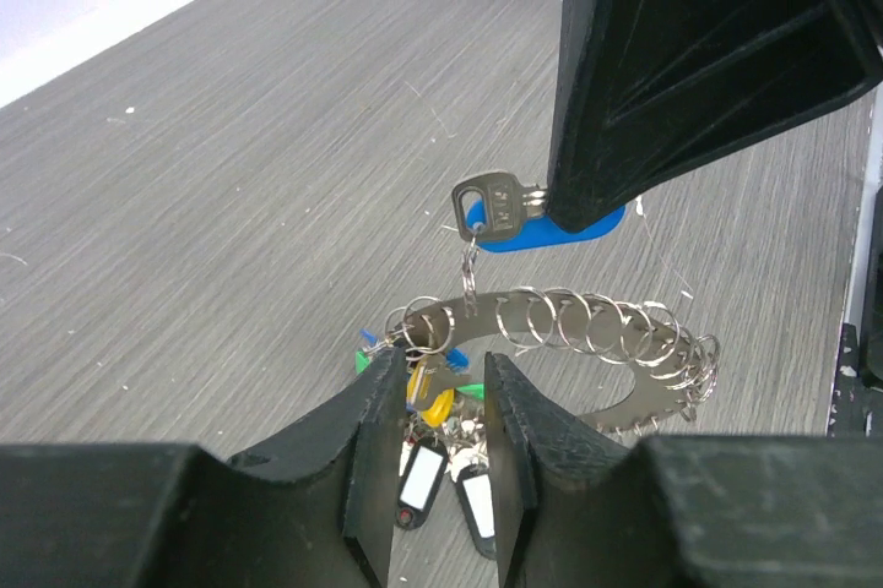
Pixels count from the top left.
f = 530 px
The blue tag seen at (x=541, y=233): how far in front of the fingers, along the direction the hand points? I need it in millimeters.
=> ~37mm.
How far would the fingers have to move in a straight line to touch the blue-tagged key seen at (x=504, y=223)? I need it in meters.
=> ~0.045m.
